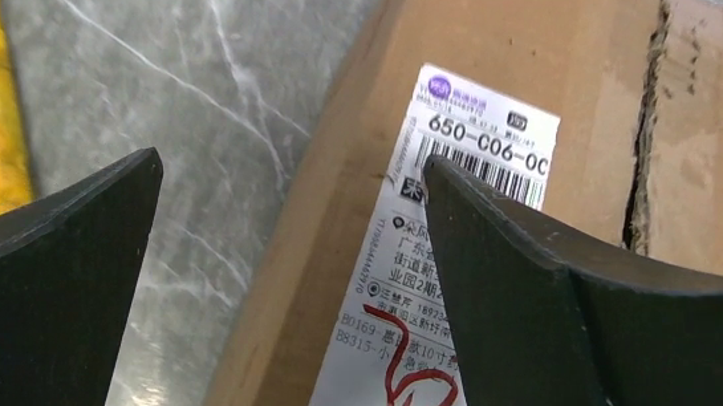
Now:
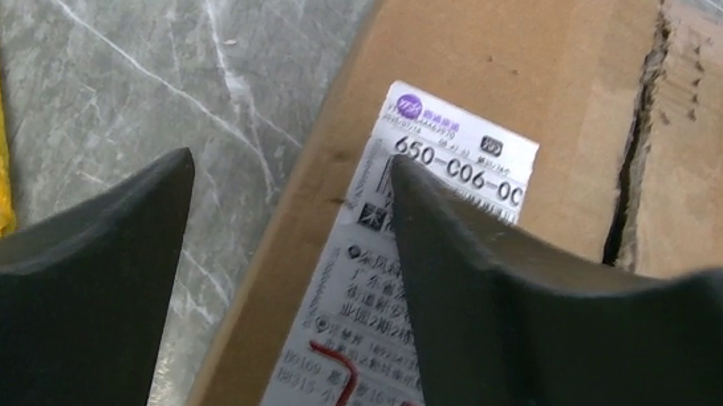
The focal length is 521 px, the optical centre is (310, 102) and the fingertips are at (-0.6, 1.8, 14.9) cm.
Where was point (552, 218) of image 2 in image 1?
[577, 185]
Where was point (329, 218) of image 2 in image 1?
[374, 192]
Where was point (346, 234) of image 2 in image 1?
[390, 206]
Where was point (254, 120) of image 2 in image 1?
[261, 110]
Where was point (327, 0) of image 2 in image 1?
out of view
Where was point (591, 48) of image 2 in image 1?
[601, 29]
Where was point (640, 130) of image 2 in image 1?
[647, 104]
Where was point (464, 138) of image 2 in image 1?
[492, 114]
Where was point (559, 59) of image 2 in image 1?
[573, 39]
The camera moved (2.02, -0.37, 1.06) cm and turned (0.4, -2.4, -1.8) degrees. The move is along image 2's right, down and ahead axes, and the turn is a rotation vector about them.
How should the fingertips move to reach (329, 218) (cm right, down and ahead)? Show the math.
Same point in image 1: (374, 192)
Lens distortion: small
Corrected for the turn = (374, 192) rotated by (-0.4, 2.4, 1.8) degrees = (393, 199)
Parallax in x = 393 − 329 = 64 px
Pixels from centre = 393 − 310 = 83 px
Depth = (focal length × move right − pixels from centre × move ahead) / parallax = (521 × 2.02 − 83 × 1.06) / 64 = (1052.42 − 87.98) / 64 = 964.44 / 64 = 15.1 cm
Right of the camera = (x − centre x) × depth / focal length = (329 − 310) × 15.1 / 521 = 0.6 cm
Down from the camera = (y − centre y) × depth / focal length = (218 − 102) × 15.1 / 521 = 3.4 cm
From the fingertips = (right, down, depth) − fingertips = (0.6, 3.4, 15.1) − (-0.6, 1.8, 14.9) = (1.2, 1.6, 0.2) cm
Between the fingers? maybe
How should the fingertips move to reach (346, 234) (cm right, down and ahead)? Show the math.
Same point in image 1: (390, 206)
Lens distortion: small
Corrected for the turn = (390, 206) rotated by (-0.4, 2.4, 1.8) degrees = (409, 213)
Parallax in x = 409 − 346 = 63 px
Pixels from centre = 409 − 310 = 99 px
Depth = (focal length × move right − pixels from centre × move ahead) / parallax = (521 × 2.02 − 99 × 1.06) / 63 = (1052.42 − 104.94) / 63 = 947.48 / 63 = 15.0 cm
Right of the camera = (x − centre x) × depth / focal length = (346 − 310) × 15.0 / 521 = 1.0 cm
Down from the camera = (y − centre y) × depth / focal length = (234 − 102) × 15.0 / 521 = 3.8 cm
From the fingertips = (right, down, depth) − fingertips = (1.0, 3.8, 15.0) − (-0.6, 1.8, 14.9) = (1.6, 2.0, 0.1) cm
Between the fingers? maybe
